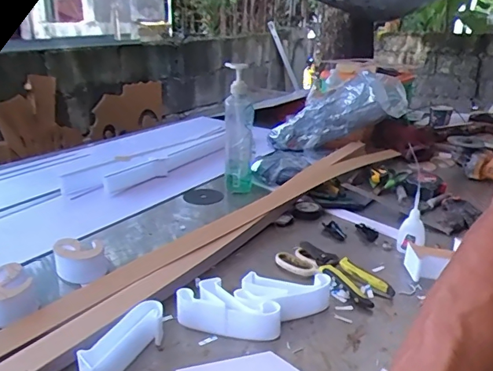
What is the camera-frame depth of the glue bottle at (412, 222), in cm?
78.2
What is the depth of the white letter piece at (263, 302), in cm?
61.2
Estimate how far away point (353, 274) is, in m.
0.70
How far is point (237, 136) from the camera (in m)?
0.98
